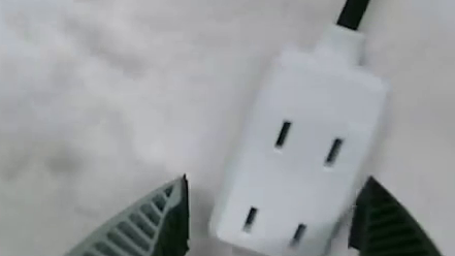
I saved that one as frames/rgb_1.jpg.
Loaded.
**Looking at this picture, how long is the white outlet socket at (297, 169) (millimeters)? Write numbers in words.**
sixty-six millimetres

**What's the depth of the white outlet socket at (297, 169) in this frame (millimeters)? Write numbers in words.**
one hundred twenty-four millimetres

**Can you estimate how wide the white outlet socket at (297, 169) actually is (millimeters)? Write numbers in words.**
thirty-three millimetres

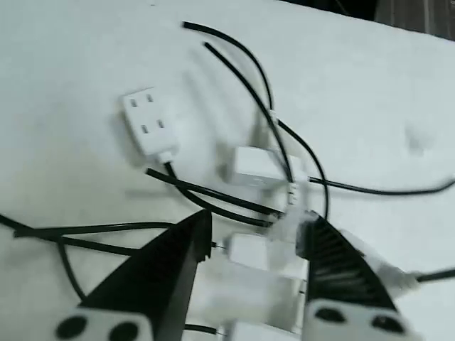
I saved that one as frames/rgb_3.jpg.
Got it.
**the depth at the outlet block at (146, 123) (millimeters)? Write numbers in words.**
two hundred twenty-one millimetres

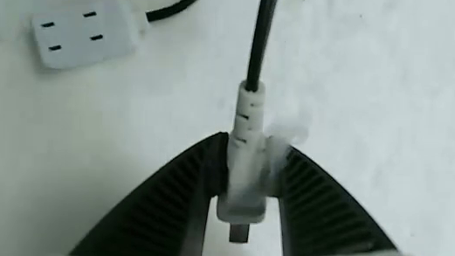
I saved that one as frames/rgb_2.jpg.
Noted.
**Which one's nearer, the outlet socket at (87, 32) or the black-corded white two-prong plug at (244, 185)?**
the black-corded white two-prong plug

